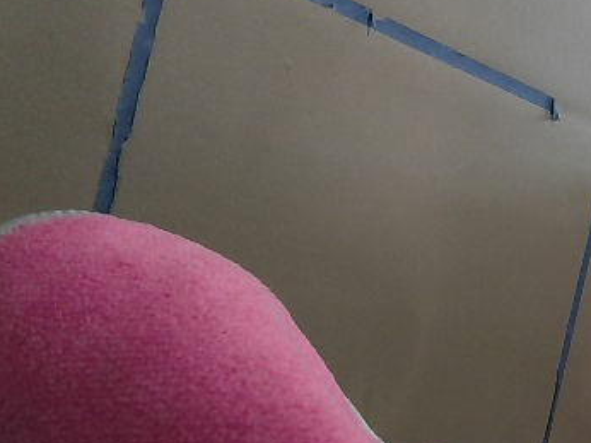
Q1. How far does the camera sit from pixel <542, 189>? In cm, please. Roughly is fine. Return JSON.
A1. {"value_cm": 56}

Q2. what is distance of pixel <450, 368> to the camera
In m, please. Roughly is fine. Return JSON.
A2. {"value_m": 0.53}

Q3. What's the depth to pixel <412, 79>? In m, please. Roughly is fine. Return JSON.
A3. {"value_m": 0.47}

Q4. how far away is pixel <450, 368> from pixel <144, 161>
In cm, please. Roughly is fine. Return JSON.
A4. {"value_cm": 26}

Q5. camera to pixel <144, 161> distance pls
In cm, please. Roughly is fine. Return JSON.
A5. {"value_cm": 38}

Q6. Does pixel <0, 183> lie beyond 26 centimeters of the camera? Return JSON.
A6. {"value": true}

